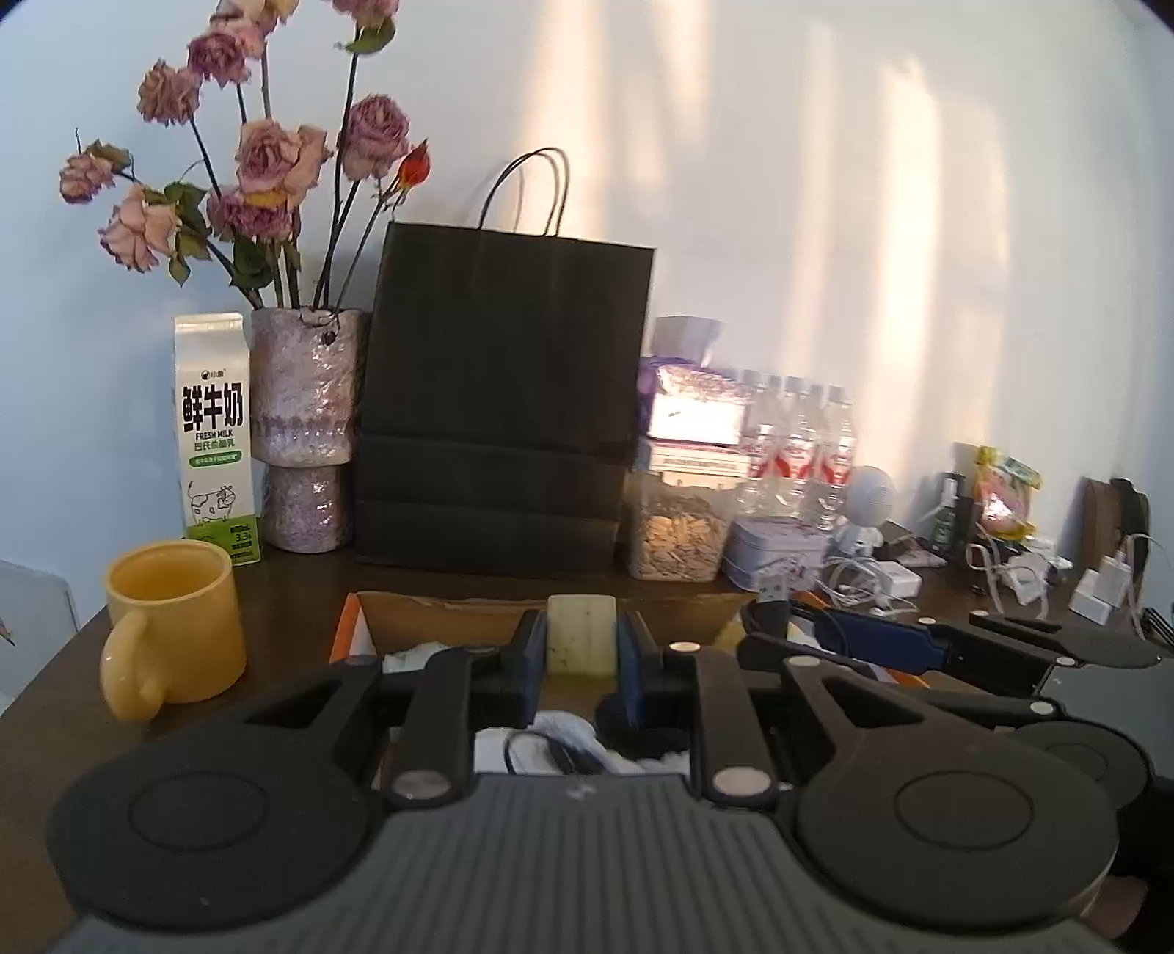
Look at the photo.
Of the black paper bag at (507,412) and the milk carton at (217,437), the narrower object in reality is the milk carton.
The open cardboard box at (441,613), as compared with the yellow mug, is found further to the right in the image.
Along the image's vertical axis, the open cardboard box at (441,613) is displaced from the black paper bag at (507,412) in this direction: down.
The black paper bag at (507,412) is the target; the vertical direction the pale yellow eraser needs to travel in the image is up.
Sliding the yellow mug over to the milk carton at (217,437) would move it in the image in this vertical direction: up.
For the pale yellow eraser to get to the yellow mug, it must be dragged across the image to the left.
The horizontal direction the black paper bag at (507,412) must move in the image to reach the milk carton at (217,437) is left.
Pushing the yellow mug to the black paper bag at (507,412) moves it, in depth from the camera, farther
